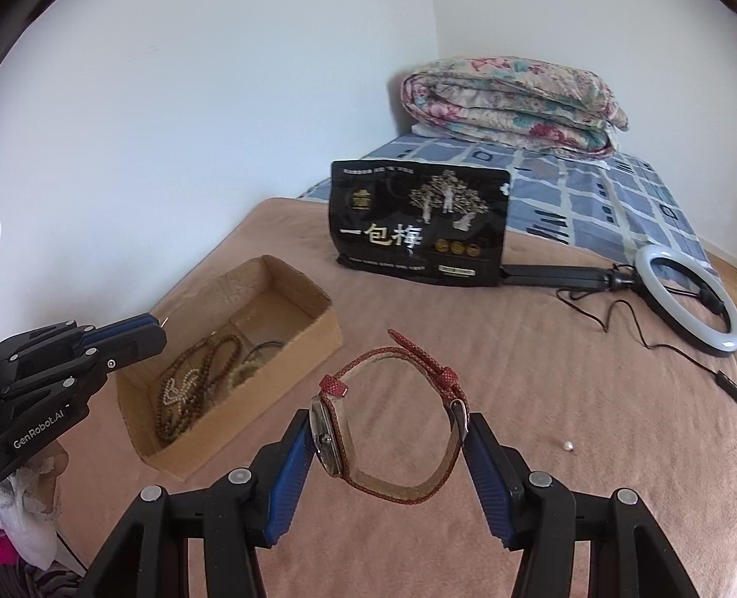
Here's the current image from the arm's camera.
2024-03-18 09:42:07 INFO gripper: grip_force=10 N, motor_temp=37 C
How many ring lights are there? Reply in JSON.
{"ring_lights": 1}
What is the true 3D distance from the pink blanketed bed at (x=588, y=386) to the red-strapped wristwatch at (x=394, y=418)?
21.2 cm
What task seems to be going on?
Putting accessories into a box
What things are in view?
In view are a watch held by a gripper, an open cardboard box with beaded jewelry, a black package, a ring light, a small white bead and a folded quilt on a bed.
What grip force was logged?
The logged grip force was 10 N.
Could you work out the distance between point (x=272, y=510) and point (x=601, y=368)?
35.9 cm
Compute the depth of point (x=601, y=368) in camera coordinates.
28.0 cm
